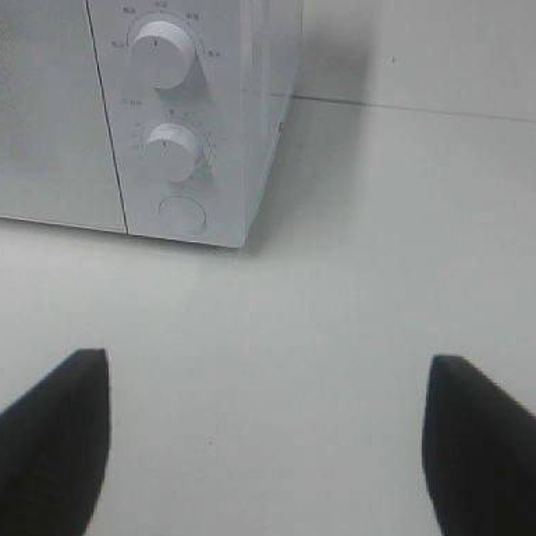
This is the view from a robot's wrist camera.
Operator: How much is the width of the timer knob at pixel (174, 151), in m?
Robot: Approximately 0.025 meters.
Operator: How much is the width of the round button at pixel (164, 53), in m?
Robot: Approximately 0.023 meters.
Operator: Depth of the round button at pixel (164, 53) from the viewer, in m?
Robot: It's roughly 0.265 meters from the lens.
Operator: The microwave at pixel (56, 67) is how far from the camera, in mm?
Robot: About 285 millimeters from the camera.
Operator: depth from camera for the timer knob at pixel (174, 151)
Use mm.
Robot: Estimated at 296 millimeters.
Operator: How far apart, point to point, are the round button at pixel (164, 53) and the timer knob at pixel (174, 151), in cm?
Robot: It comes to 4.6 centimeters.
